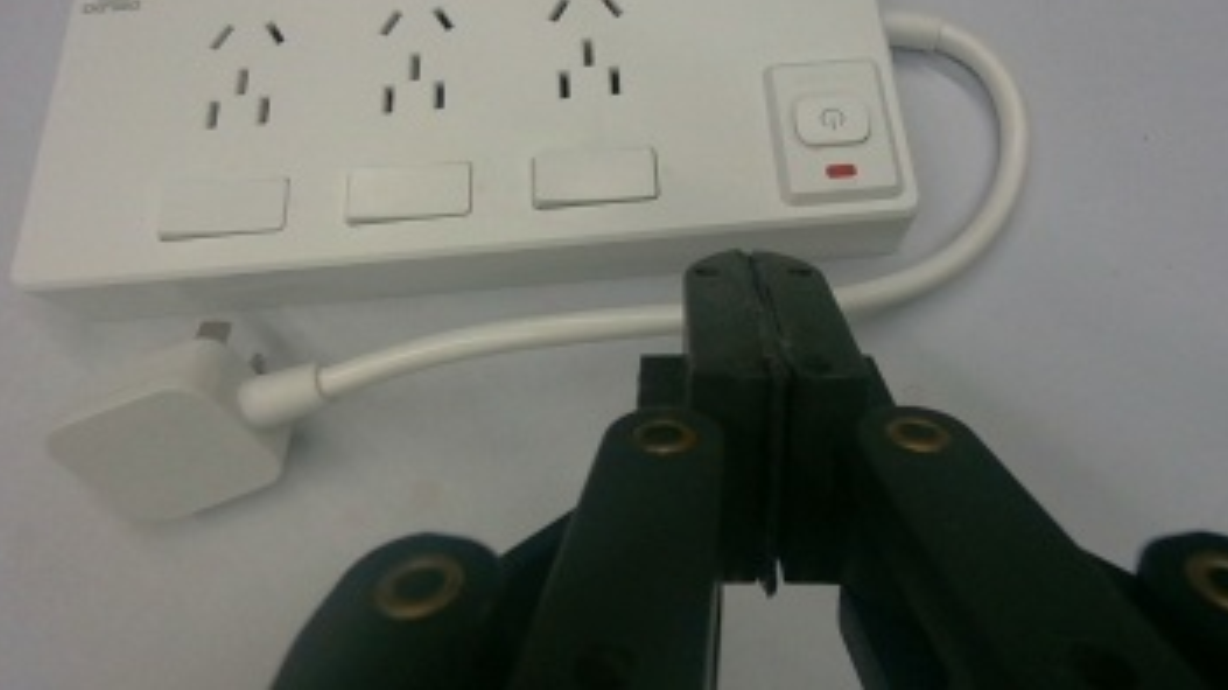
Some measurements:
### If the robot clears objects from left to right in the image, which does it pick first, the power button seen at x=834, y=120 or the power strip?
the power strip

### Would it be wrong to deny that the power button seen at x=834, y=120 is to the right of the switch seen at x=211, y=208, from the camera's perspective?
yes

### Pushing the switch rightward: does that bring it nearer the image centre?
yes

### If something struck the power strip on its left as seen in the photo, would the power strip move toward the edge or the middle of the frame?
the middle

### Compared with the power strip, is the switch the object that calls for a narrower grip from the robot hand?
yes

